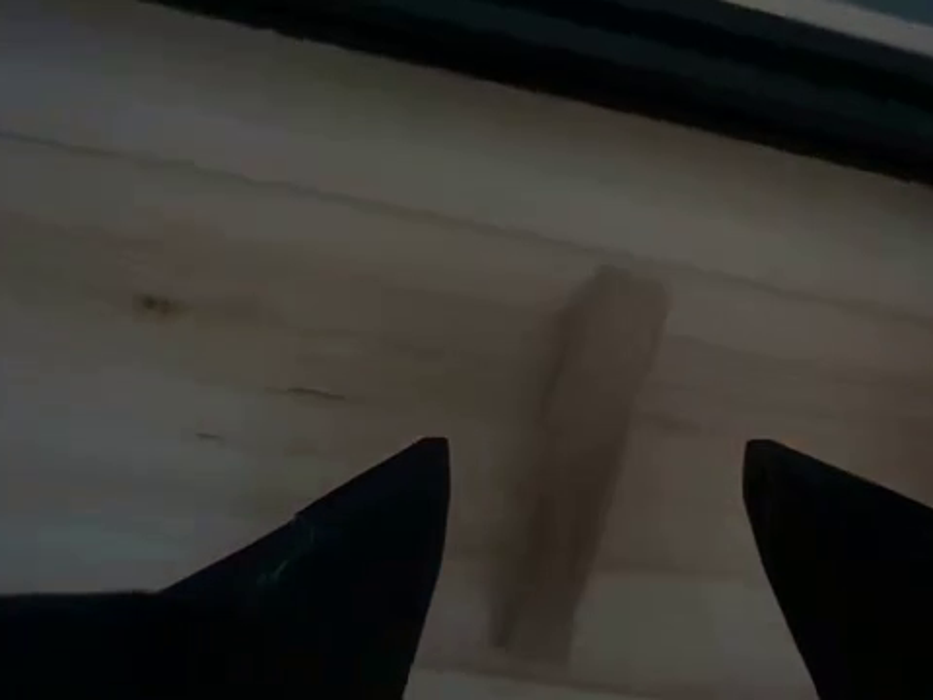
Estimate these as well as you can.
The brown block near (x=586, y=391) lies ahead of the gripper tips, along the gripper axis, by 40 mm.
